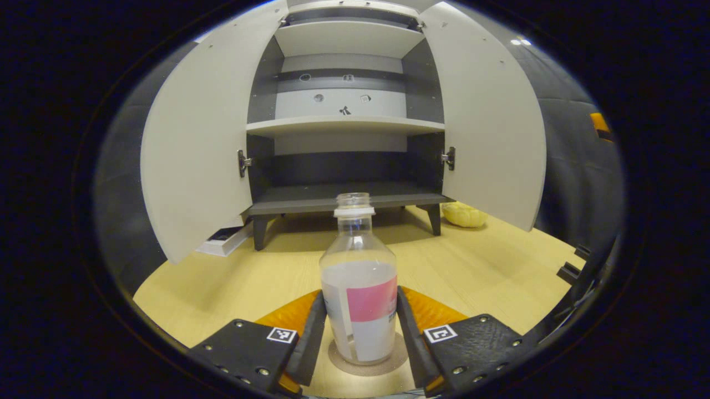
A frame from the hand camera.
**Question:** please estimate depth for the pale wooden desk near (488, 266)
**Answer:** 292 mm.

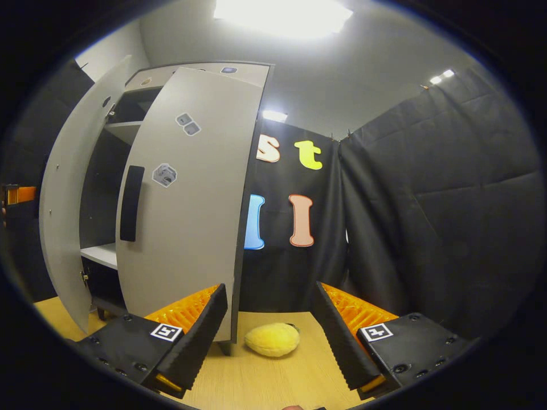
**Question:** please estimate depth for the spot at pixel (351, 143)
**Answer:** 1061 mm.

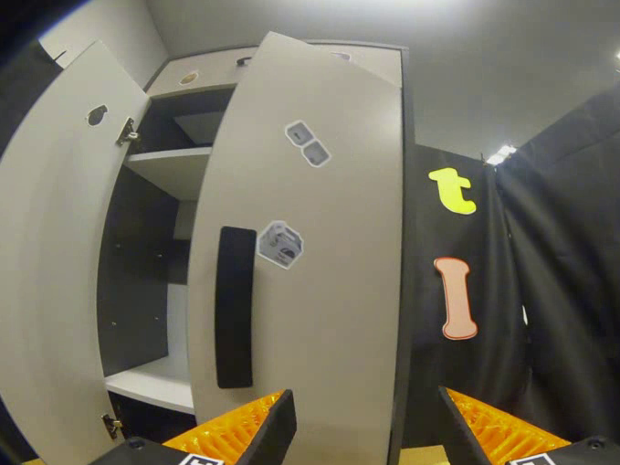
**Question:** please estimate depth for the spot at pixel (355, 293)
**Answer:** 329 mm.

